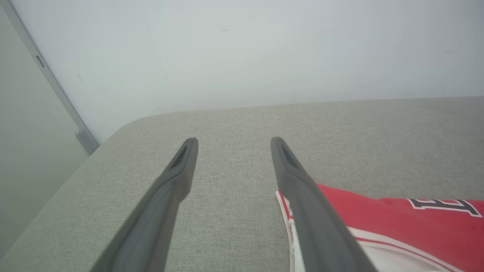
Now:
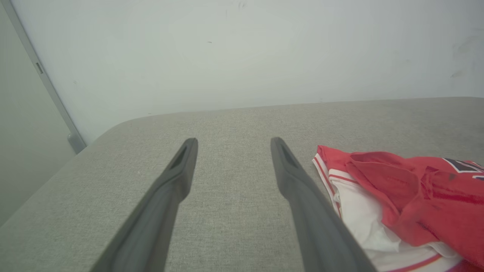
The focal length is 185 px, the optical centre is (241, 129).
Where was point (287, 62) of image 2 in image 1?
[311, 54]
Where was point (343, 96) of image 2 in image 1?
[372, 91]
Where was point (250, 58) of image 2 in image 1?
[270, 49]
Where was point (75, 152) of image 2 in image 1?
[87, 152]
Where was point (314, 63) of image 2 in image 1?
[342, 54]
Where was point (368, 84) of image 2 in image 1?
[402, 78]
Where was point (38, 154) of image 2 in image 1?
[47, 154]
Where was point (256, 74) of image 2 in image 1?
[276, 68]
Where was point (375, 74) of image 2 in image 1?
[411, 67]
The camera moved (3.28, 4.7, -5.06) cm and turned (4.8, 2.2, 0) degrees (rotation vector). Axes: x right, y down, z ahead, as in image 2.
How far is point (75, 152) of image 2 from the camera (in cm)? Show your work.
Same point in image 1: (87, 152)
Lens distortion: too large to triangulate
Estimated depth ≈ 76.8 cm
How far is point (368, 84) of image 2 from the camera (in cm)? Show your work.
Same point in image 1: (402, 78)
Lens distortion: too large to triangulate
Estimated depth ≈ 63.8 cm
